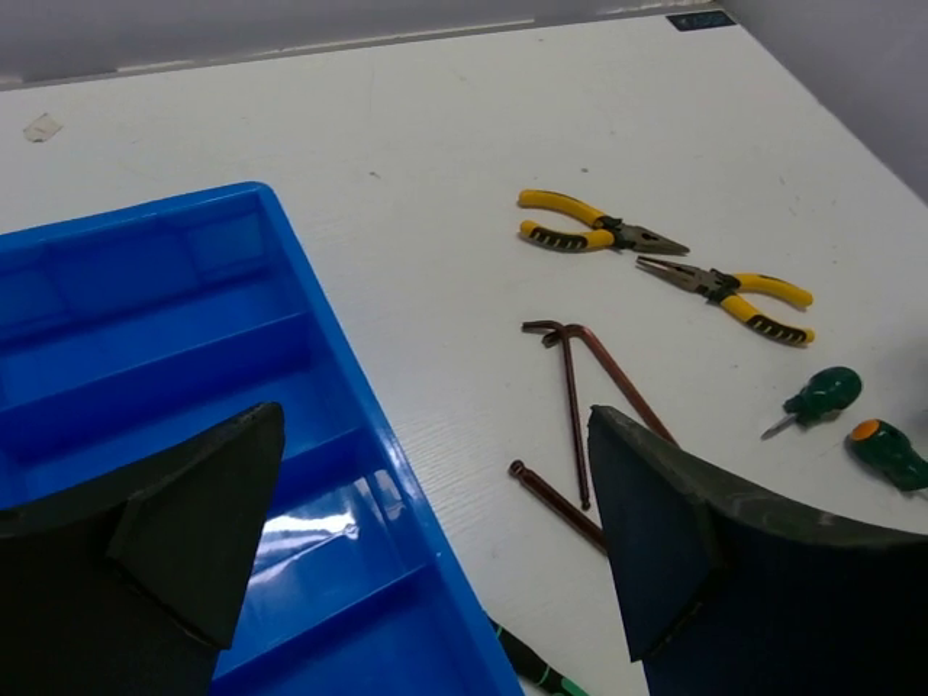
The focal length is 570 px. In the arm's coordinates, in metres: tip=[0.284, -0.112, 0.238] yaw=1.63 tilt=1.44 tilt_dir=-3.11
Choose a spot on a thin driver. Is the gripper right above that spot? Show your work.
Thin driver: pixel (529, 674)
Where the gripper would land: (366, 575)
Offset right in the image ≈ 0.096 m
Offset up in the image ≈ -0.051 m
Image right, in the arm's axes = (cos(yaw), sin(yaw)) = (cos(1.63), sin(1.63)) = (-0.059, 0.998)
Image up, in the arm's axes = (-sin(yaw), cos(yaw)) = (-0.998, -0.059)
Move = offset right × image right + offset up × image up = 0.096 × (-0.059, 0.998) + (-0.051) × (-0.998, -0.059) = (0.045, 0.099) m
New position = tip + move = (0.284, -0.112) + (0.045, 0.099) = (0.329, -0.013) m
Distance to move = √(0.045² + 0.099²) = 0.109 m
Lined up (within 0.02 m)? 0.109 ≥ 0.02, so no
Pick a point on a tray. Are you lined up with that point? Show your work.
Tray: pixel (147, 334)
Where the gripper would land: (366, 575)
Offset right in the image ≈ -0.161 m
Offset up in the image ≈ 0.147 m
Image right, in the arm's axes = (cos(yaw), sin(yaw)) = (cos(1.63), sin(1.63)) = (-0.059, 0.998)
Image up, in the arm's axes = (-sin(yaw), cos(yaw)) = (-0.998, -0.059)
Move = offset right × image right + offset up × image up = -0.161 × (-0.059, 0.998) + 0.147 × (-0.998, -0.059) = (-0.137, -0.169) m
New position = tip + move = (0.284, -0.112) + (-0.137, -0.169) = (0.147, -0.281) m
Distance to move = √((-0.137)² + (-0.169)²) = 0.218 m
Lined up (within 0.02 m)? 0.218 ≥ 0.02, so no
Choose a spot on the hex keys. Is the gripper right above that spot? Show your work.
Hex keys: pixel (573, 408)
Where the gripper would land: (366, 575)
Offset right in the image ≈ 0.141 m
Offset up in the image ≈ 0.122 m
Image right, in the arm's axes = (cos(yaw), sin(yaw)) = (cos(1.63), sin(1.63)) = (-0.059, 0.998)
Image up, in the arm's axes = (-sin(yaw), cos(yaw)) = (-0.998, -0.059)
Move = offset right × image right + offset up × image up = 0.141 × (-0.059, 0.998) + 0.122 × (-0.998, -0.059) = (-0.130, 0.134) m
New position = tip + move = (0.284, -0.112) + (-0.130, 0.134) = (0.154, 0.022) m
Distance to move = √((-0.130)² + 0.134²) = 0.187 m
Lined up (within 0.02 m)? 0.187 ≥ 0.02, so no
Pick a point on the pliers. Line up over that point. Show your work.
Pliers: pixel (595, 231)
Where the gripper would land: (366, 575)
Offset right in the image ≈ 0.174 m
Offset up in the image ≈ 0.290 m
Image right, in the arm's axes = (cos(yaw), sin(yaw)) = (cos(1.63), sin(1.63)) = (-0.059, 0.998)
Image up, in the arm's axes = (-sin(yaw), cos(yaw)) = (-0.998, -0.059)
Move = offset right × image right + offset up × image up = 0.174 × (-0.059, 0.998) + 0.290 × (-0.998, -0.059) = (-0.300, 0.157) m
New position = tip + move = (0.284, -0.112) + (-0.300, 0.157) = (-0.016, 0.045) m
Distance to move = √((-0.300)² + 0.157²) = 0.339 m
Lined up before moving (within 0.02 m)? 0.339 ≥ 0.02, so no
